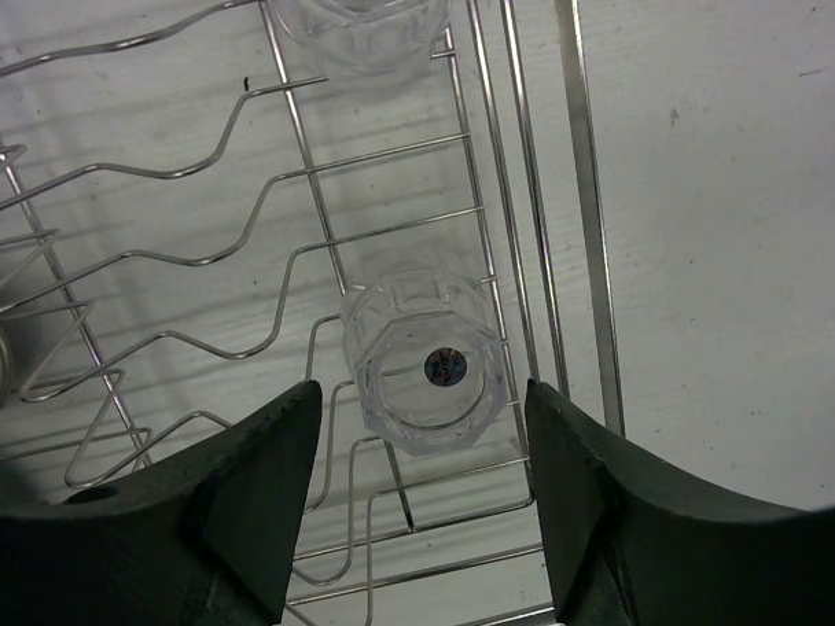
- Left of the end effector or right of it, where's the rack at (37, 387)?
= left
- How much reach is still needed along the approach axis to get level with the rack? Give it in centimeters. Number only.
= 7
